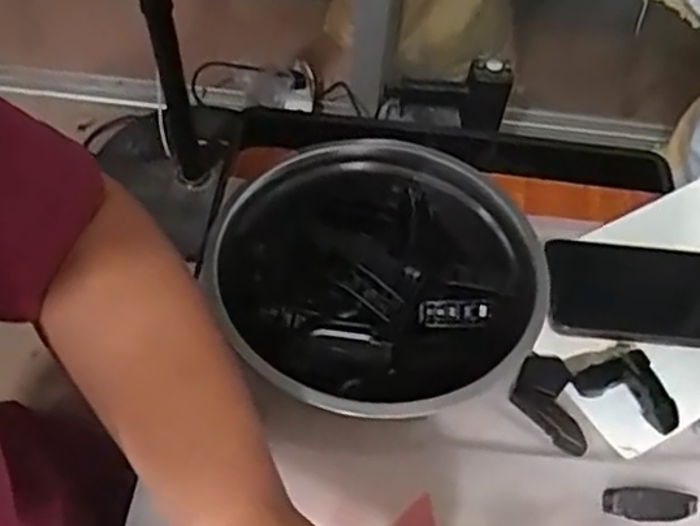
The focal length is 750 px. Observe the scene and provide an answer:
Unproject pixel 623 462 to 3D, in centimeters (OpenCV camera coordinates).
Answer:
(16.1, 11.8, 44.1)

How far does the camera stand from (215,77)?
1417 millimetres

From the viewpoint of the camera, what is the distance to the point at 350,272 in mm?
436

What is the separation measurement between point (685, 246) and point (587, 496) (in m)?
0.213

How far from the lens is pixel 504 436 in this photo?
455 mm

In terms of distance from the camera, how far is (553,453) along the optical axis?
0.445 m

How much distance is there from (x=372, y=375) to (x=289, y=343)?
58 mm

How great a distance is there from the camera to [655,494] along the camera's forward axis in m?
0.423

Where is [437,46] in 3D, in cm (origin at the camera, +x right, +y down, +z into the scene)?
(15.7, -38.6, 133.5)

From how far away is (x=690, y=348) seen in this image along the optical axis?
1.608ft

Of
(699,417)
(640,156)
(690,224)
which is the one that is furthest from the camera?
(640,156)

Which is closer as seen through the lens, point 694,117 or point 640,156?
point 640,156

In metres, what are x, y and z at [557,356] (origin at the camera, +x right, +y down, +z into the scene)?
(0.135, 0.061, 0.487)

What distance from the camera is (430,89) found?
125.6 centimetres

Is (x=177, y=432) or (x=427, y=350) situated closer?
(x=177, y=432)

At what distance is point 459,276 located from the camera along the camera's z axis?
46.3 centimetres

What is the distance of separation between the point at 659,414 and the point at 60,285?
35.4 centimetres

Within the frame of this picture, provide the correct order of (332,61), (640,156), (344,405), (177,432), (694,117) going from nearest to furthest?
(177,432)
(344,405)
(640,156)
(694,117)
(332,61)

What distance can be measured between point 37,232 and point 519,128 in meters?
1.173

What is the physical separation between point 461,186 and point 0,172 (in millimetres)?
302

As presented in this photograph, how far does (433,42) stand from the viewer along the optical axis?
1.339 m

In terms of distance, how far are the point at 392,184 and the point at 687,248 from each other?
8.67 inches
